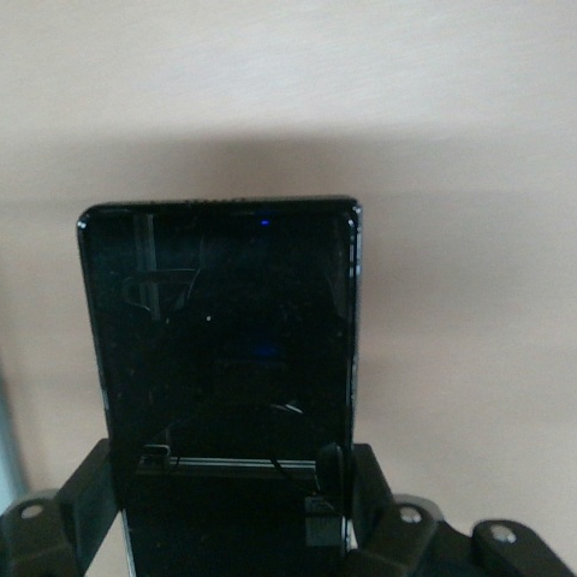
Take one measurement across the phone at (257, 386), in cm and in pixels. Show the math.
True span ≈ 6.8 cm
Endpoints: (103, 388), (354, 386)
Apparent span = √((354 - 103)² + (388 - 386)²) = 251 px
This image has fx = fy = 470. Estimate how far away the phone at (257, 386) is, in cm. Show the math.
Distance from the camera = focal length · true span / apparent span = 470 · 6.8 / 251 = 12.7 cm
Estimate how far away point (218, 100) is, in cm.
16.9
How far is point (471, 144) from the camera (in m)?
0.168
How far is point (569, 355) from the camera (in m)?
0.194
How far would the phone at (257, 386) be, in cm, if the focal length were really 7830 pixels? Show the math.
Distance from the camera = focal length · true span / apparent span = 7830 · 6.8 / 251 = 212.1 cm
